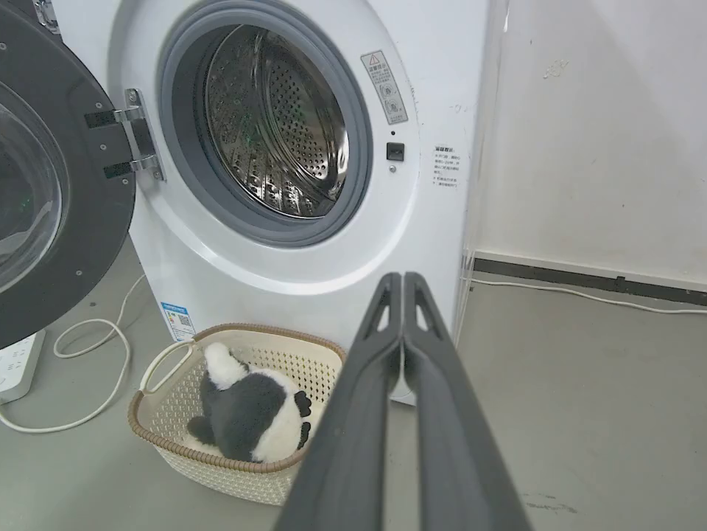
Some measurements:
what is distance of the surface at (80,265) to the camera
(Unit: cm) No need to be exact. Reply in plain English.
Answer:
In this image, the depth of the surface at (80,265) is roughly 57 cm.
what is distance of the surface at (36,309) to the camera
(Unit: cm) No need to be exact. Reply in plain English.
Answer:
In this image, the depth of the surface at (36,309) is roughly 55 cm.
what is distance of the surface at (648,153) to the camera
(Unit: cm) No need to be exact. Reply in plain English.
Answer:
In this image, the depth of the surface at (648,153) is roughly 74 cm.
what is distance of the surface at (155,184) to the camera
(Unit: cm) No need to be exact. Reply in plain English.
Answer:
In this image, the depth of the surface at (155,184) is roughly 64 cm.
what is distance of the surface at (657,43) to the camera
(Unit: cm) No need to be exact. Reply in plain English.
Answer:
In this image, the depth of the surface at (657,43) is roughly 64 cm.
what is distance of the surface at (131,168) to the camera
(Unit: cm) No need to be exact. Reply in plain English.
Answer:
In this image, the depth of the surface at (131,168) is roughly 59 cm.
